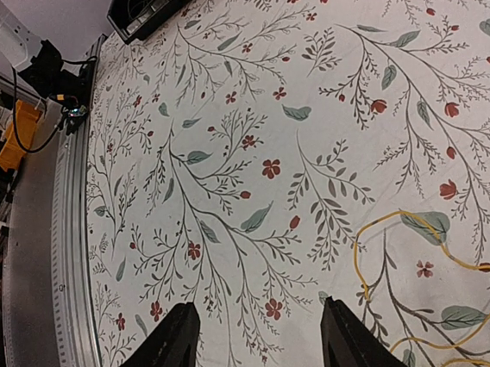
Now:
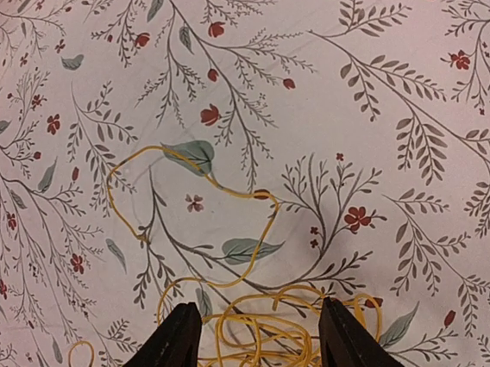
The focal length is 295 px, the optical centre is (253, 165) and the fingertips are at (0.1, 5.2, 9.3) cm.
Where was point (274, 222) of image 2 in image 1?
out of view
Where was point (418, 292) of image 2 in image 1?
out of view
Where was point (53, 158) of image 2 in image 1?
[267, 201]
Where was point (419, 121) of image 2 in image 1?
out of view
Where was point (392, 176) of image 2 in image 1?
out of view
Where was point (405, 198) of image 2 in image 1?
out of view
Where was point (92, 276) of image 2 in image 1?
[289, 324]
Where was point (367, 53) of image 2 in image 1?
out of view
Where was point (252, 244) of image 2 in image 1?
[469, 312]
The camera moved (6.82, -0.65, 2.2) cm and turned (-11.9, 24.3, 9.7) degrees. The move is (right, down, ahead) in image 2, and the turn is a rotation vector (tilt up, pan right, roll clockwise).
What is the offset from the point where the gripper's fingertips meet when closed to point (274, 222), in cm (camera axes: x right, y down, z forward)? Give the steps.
Match in image 1: out of view, so can't triangulate
Depth ≈ 15.0 cm
Right of the camera = (x − centre x) × depth ÷ focal length = (274 − 253) × 15.0 ÷ 295 = 1.1 cm
Down from the camera = (y − centre y) × depth ÷ focal length = (222 − 165) × 15.0 ÷ 295 = 2.9 cm
From the fingertips = (right, down, depth) − fingertips = (1.1, 2.9, 15.0) − (0.1, 5.2, 9.3) = (1.0, -2.3, 5.7) cm
Between the fingers? no
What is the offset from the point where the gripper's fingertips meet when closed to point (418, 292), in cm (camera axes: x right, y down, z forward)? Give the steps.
Match in image 1: out of view, so can't triangulate
Depth ≈ 13.2 cm
Right of the camera ≈ 8.9 cm
Down from the camera ≈ 6.9 cm
From the fingertips = (right, down, depth) − fingertips = (8.9, 6.9, 13.2) − (0.1, 5.2, 9.3) = (8.8, 1.7, 3.9) cm
Between the fingers? no
